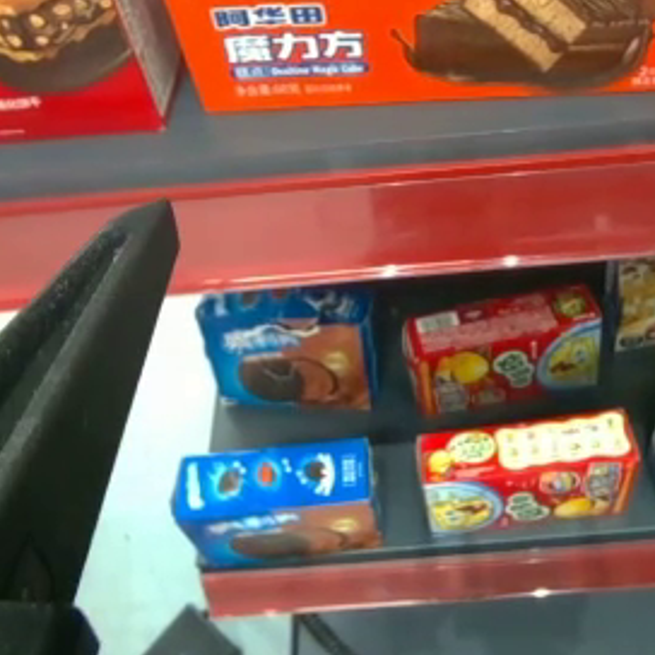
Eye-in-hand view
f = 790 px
Tip to tip, the blue pack at x=275, y=502 measures about 4.8 inches.
From the lens, the blue pack at x=275, y=502 is about 18.3 inches away.
